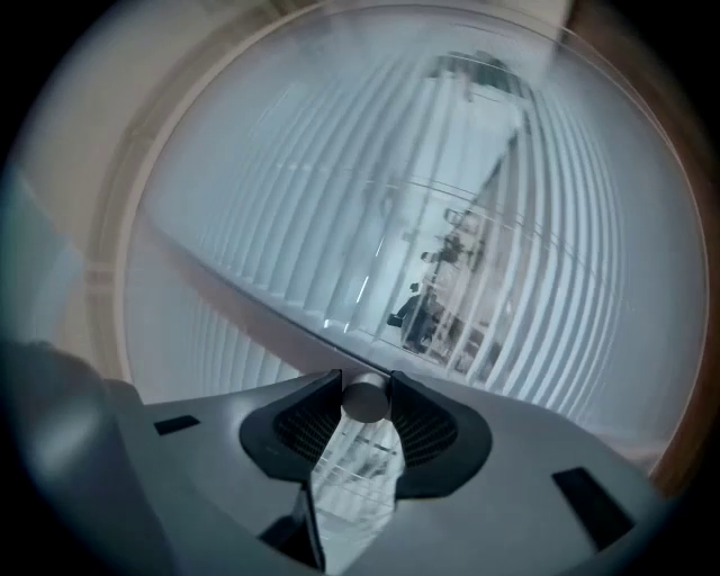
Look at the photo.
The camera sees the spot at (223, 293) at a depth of 14.0 cm.
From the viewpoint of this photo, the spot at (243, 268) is 16.5 cm away.
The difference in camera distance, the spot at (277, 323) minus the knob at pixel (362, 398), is 2.3 cm.
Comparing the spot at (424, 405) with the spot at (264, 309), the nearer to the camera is the spot at (424, 405).
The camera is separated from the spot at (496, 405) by 9.5 cm.
